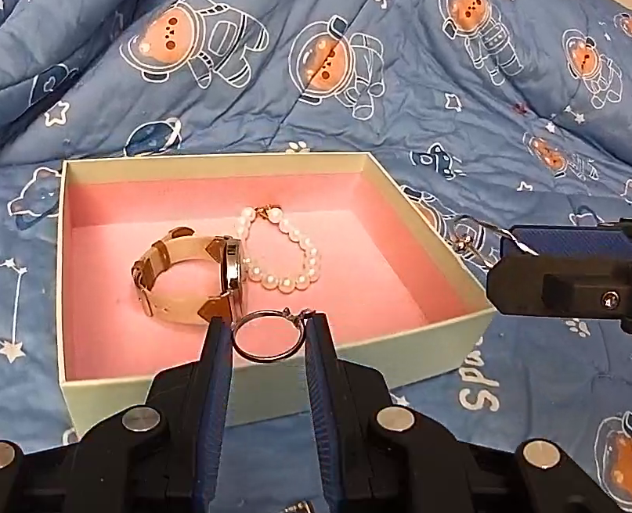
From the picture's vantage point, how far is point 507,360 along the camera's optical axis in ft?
0.90

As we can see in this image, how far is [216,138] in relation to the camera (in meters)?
0.38

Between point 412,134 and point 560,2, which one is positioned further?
point 560,2

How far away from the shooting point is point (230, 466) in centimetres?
18.9

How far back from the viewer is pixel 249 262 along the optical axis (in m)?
0.28

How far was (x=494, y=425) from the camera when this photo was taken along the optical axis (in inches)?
9.29

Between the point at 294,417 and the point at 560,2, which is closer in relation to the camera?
the point at 294,417

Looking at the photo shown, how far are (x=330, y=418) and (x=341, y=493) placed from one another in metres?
0.02

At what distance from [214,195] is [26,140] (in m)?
0.15

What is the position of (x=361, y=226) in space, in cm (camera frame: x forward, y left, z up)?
(34.3, -3.3, 2.1)

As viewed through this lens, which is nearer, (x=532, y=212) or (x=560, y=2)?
(x=532, y=212)

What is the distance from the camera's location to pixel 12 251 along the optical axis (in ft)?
0.78

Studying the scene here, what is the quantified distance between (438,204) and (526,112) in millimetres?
258

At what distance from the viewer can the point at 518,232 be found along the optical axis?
0.20 m

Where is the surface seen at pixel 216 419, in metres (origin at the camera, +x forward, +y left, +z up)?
(0.092, 0.019, -0.033)

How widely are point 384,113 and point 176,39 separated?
0.696 feet

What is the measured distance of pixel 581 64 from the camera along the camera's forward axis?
51.5 centimetres

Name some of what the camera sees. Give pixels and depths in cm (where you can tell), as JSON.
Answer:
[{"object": "pearl bracelet", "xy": [285, 253]}, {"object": "pale green box", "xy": [272, 386], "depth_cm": 19.1}, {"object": "watch", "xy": [193, 281], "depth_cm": 26.7}, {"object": "small silver hoop earring", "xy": [268, 338]}]
